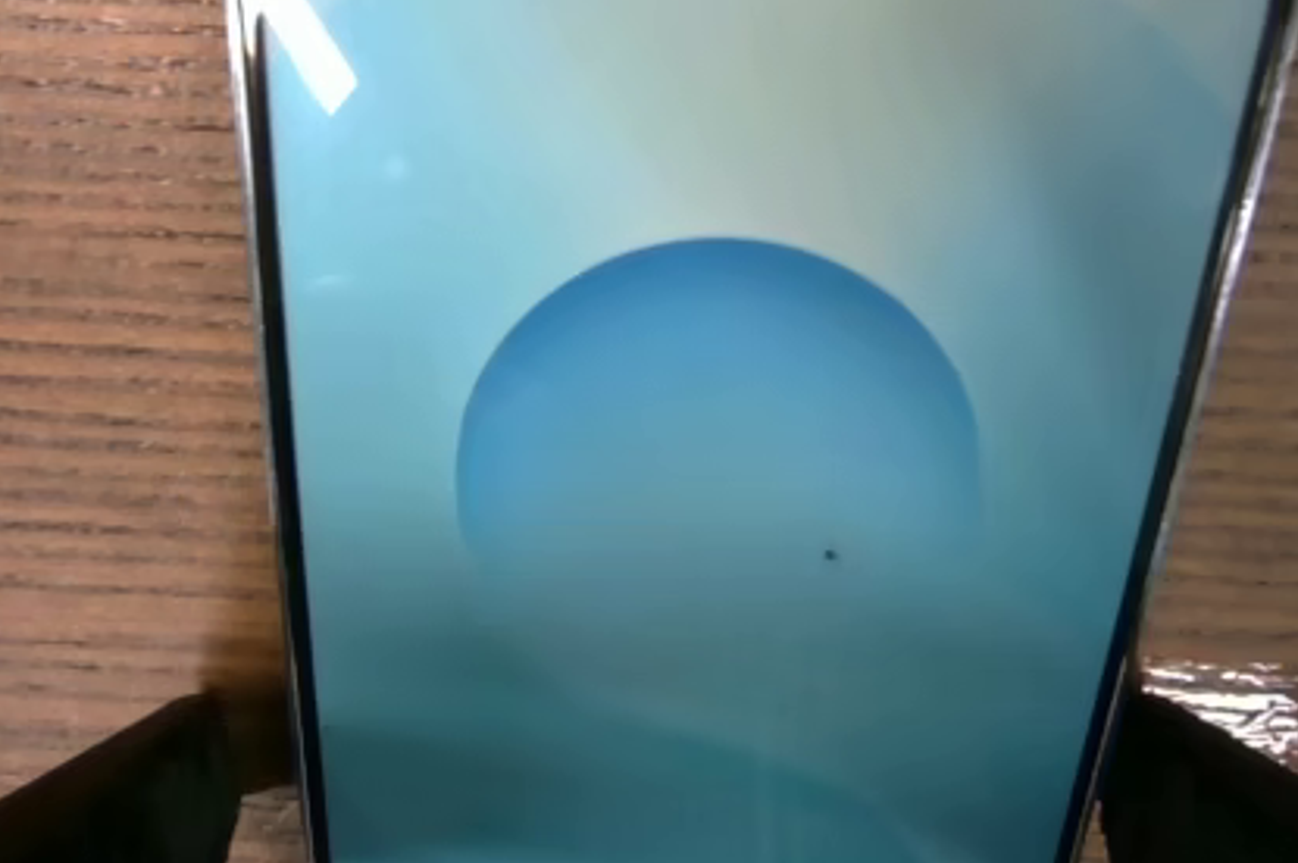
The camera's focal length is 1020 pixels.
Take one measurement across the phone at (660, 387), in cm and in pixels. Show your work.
Physical size ≈ 7.0 cm
Edge pixels: (267, 387), (1196, 387)
Size in pixels = 1196 − 267 = 929 px
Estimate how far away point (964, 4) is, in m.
0.067
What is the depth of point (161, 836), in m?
0.081
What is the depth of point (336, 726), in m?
0.086
